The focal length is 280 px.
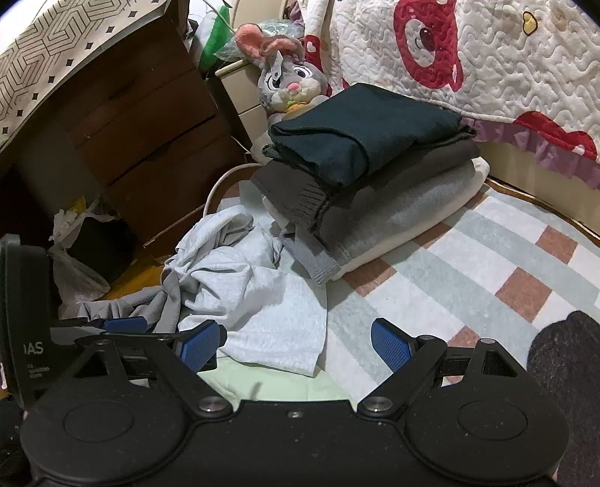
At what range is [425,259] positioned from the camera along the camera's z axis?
1.307 feet

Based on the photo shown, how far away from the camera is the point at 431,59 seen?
41.8 cm

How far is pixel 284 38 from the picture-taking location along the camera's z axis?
0.624 m

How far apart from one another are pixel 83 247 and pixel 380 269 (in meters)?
0.819

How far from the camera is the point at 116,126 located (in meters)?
0.505

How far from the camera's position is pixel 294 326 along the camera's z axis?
39.6cm

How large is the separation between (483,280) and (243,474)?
1.298ft

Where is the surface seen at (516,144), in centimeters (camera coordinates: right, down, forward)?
(39.7, -20.5, 35.4)

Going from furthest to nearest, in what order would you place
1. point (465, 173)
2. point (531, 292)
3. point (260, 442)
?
point (465, 173)
point (531, 292)
point (260, 442)

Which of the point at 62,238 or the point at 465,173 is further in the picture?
the point at 62,238

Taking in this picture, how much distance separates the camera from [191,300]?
44.0 centimetres

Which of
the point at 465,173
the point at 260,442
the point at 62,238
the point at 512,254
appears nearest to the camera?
the point at 260,442

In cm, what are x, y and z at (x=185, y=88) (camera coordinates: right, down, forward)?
(-26.1, -40.1, 53.8)

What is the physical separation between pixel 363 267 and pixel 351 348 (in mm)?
143

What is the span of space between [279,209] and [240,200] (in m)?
0.277

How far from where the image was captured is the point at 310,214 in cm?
35.0

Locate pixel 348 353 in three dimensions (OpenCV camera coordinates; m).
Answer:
(0.068, 0.121, 0.340)

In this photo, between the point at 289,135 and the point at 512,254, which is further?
the point at 289,135

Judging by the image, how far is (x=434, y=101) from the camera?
0.477 meters

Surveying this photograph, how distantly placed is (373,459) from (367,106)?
48.8 cm

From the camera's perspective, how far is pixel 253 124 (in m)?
0.829

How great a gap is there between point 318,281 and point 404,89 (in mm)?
525

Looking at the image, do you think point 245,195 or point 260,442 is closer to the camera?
point 260,442
